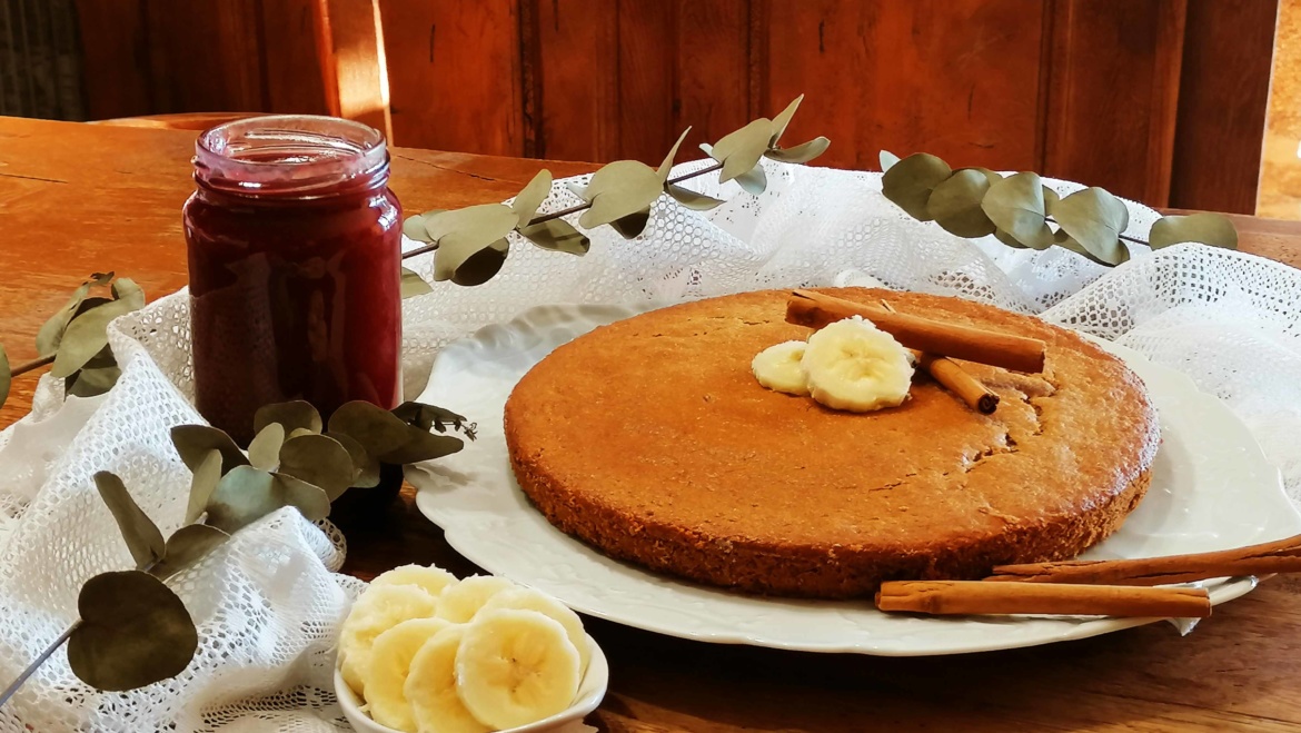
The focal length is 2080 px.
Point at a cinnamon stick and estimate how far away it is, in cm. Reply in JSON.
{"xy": [1041, 600], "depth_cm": 65.6}
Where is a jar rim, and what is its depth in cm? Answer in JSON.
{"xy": [290, 157], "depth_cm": 72.5}
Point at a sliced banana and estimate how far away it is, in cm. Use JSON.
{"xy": [856, 367], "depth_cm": 76.4}
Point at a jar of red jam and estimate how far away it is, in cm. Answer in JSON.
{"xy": [293, 267], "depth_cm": 71.1}
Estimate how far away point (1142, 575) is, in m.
0.676
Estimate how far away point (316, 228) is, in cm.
70.9
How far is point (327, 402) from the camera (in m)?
0.739
